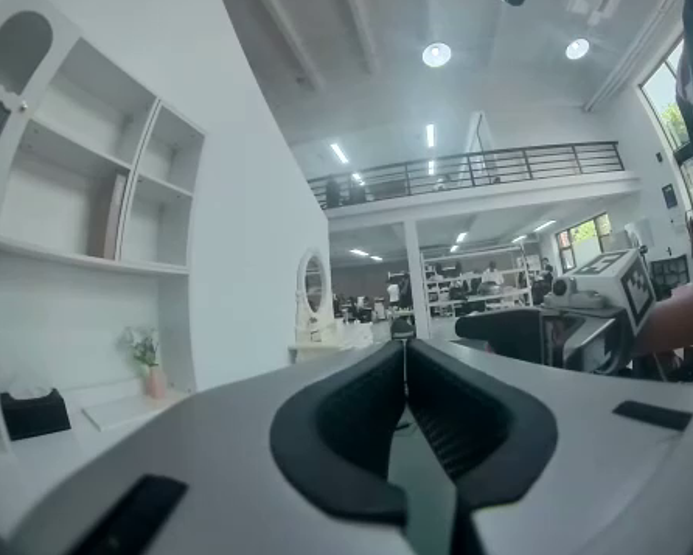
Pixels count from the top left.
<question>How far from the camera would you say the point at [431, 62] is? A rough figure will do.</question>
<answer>11 ft</answer>
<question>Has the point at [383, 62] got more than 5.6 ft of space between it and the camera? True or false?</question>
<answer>True</answer>
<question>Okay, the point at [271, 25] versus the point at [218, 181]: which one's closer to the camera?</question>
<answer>The point at [218, 181]</answer>
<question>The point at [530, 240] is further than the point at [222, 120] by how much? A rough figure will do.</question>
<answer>13 ft</answer>
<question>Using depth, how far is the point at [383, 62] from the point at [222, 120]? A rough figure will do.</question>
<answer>16 ft</answer>
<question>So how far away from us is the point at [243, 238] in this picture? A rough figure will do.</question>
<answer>5 ft</answer>
